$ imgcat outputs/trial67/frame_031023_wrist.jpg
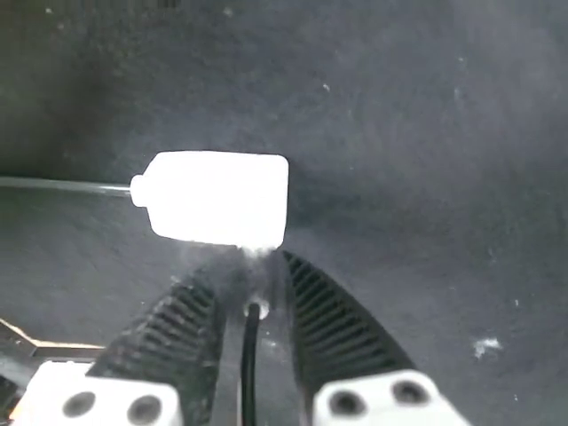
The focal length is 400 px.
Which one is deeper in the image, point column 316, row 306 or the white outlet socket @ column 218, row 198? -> The white outlet socket @ column 218, row 198, I'd say.
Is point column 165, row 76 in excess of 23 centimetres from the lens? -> no
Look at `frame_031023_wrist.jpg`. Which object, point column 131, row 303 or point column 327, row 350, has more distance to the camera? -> Point column 131, row 303, I'd say.
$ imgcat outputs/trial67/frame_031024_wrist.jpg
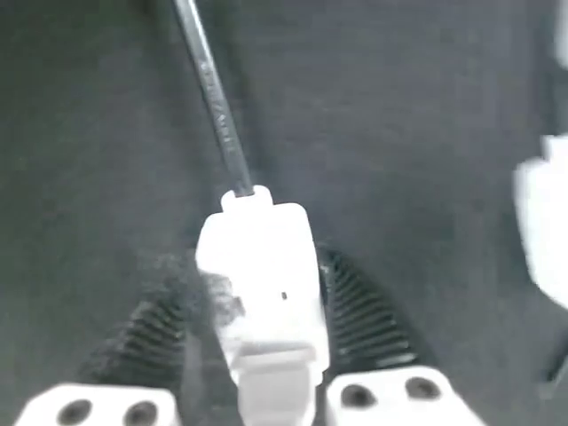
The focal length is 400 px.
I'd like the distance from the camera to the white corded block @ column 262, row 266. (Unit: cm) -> About 11.1 centimetres from the camera.
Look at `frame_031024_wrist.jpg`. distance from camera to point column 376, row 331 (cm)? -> That's 9.3 centimetres.
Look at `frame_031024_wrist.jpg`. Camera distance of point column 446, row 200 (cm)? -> Its depth is about 13.3 centimetres.
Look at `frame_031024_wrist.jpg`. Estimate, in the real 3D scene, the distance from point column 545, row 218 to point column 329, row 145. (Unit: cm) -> ~7.3 centimetres
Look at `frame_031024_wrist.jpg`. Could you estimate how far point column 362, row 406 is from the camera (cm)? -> Roughly 7.6 centimetres.
